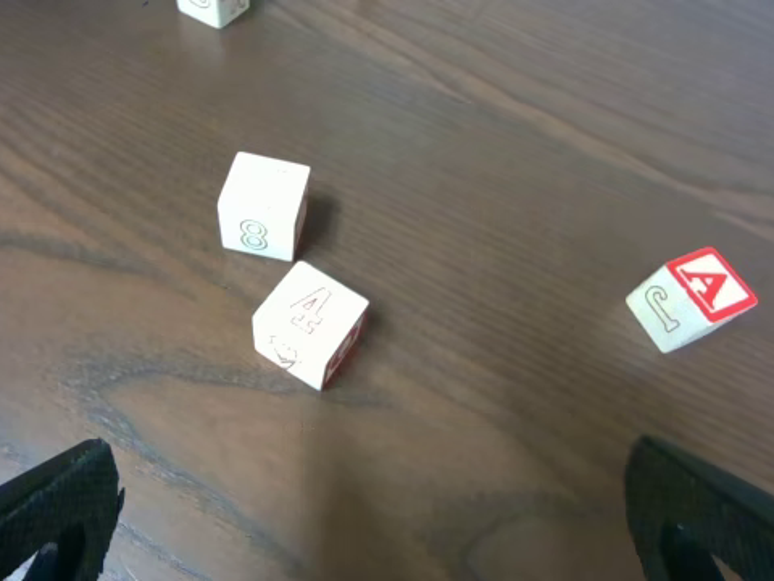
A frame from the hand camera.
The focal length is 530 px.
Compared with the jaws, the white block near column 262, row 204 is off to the left.
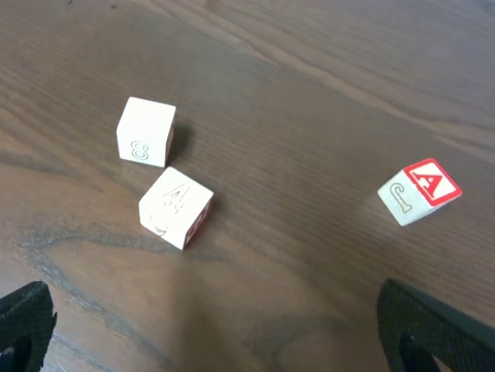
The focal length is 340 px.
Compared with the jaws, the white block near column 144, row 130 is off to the left.
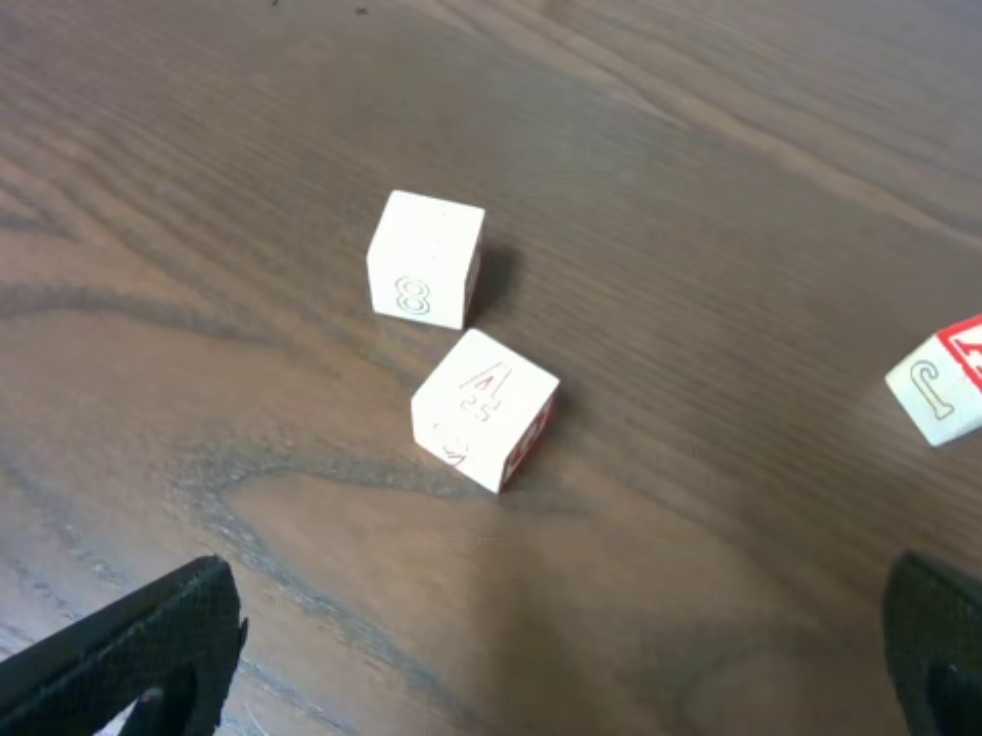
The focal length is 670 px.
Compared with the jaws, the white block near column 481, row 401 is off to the left.
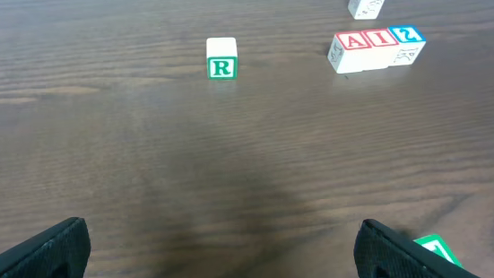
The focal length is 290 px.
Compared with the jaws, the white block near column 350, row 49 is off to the right.
